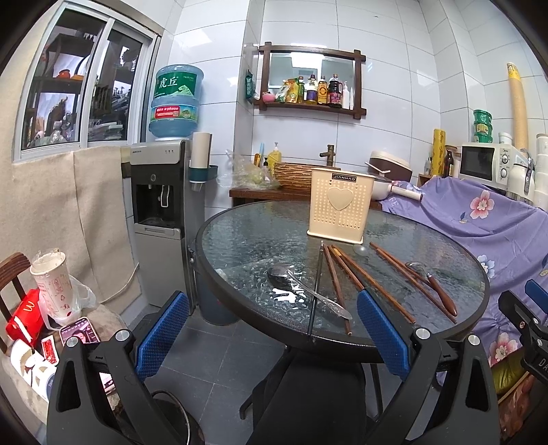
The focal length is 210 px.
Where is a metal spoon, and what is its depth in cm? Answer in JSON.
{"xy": [333, 306], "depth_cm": 23.4}
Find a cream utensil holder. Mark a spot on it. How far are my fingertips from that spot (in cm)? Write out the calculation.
Where the fingertips would meet: at (273, 285), depth ≈ 13.1 cm
Cream utensil holder: at (341, 207), depth ≈ 43.9 cm
Forward = object depth − fingertip depth = 43.9 − 13.1 = 30.8 cm
Right of the fingertips ≈ 14.7 cm
Down from the fingertips ≈ -8.4 cm
Straight-line distance = √(forward² + right² + down²) = √(30.8² + 14.7² + (-8.4)²) = 35.1 cm
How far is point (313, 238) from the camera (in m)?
0.476
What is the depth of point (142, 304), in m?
1.043
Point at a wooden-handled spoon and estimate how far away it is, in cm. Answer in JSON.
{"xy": [433, 286], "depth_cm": 26.4}
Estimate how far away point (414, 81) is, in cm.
104.5
